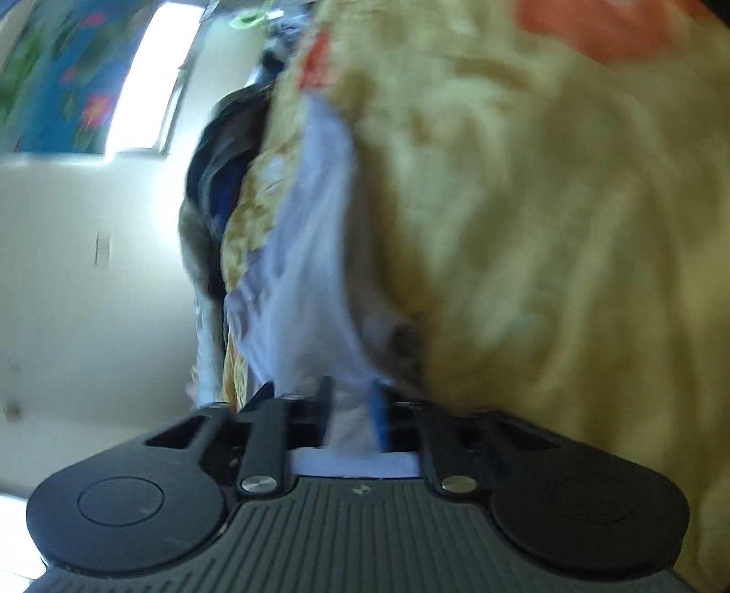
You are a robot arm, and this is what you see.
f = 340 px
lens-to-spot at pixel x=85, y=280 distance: 1518mm
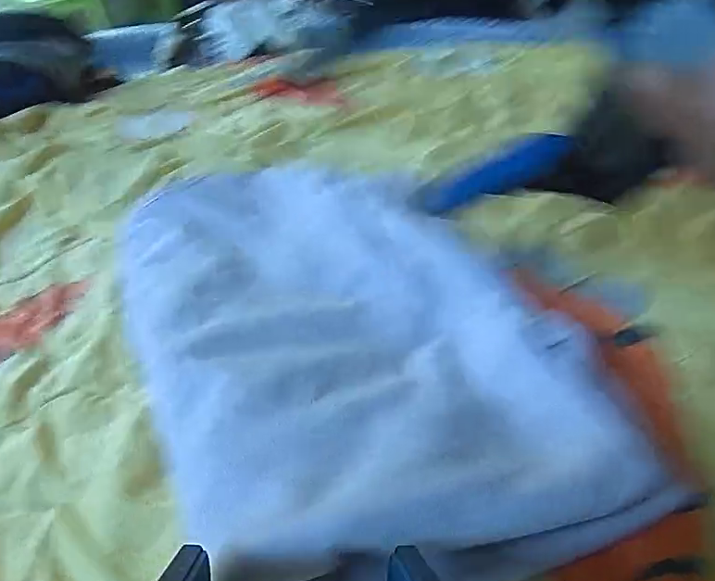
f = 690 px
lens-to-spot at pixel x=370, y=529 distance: 167mm
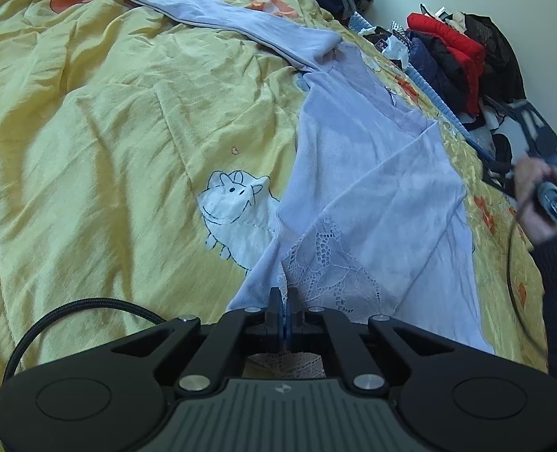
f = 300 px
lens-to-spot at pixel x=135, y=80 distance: 167mm
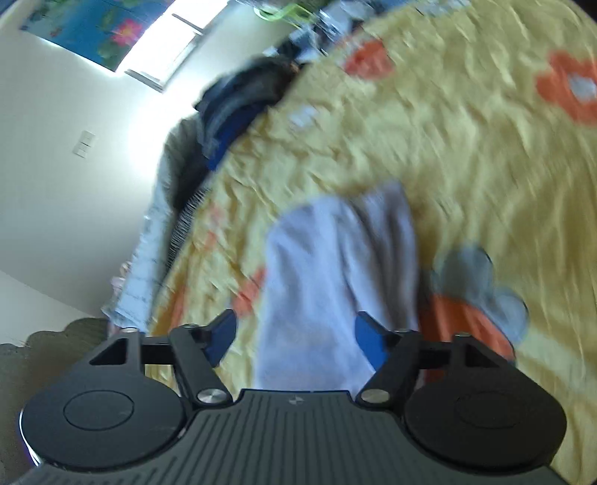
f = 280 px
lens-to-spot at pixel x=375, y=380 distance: 64mm
